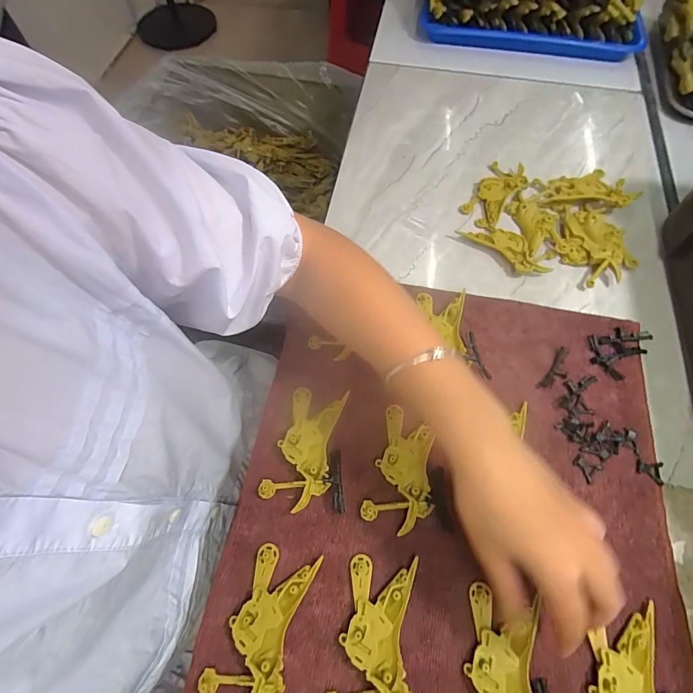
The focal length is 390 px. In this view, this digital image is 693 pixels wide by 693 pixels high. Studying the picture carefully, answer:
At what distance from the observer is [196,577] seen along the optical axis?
1.074 ft

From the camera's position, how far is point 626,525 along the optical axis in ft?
1.005

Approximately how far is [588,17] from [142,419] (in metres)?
0.744

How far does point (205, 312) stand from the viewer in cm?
26.7

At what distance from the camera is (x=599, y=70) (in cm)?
56.9

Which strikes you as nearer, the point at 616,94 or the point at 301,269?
the point at 301,269

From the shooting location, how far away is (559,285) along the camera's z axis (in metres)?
0.413

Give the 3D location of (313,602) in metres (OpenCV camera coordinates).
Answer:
(-0.025, 0.191, 0.288)

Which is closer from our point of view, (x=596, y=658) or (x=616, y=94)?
(x=596, y=658)

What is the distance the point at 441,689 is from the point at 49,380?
31.0 centimetres

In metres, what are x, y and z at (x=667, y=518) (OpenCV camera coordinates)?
(0.260, 0.139, 0.313)

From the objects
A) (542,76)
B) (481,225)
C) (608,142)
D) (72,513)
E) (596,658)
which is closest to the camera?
(72,513)

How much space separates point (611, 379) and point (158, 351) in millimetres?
385

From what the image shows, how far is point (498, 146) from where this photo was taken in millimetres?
506

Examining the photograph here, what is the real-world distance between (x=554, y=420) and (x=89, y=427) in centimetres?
34.8

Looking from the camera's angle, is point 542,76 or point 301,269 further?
point 542,76

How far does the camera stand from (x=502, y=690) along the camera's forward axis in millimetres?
257

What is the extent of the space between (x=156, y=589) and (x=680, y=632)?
384mm

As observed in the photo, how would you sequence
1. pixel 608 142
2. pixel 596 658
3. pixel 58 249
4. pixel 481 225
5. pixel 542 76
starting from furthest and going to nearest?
pixel 542 76 → pixel 608 142 → pixel 481 225 → pixel 596 658 → pixel 58 249

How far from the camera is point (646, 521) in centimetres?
30.8

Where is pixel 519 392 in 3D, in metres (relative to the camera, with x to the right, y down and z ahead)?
(0.158, 0.042, 0.353)

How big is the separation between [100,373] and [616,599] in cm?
32.0

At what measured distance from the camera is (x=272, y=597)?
282mm
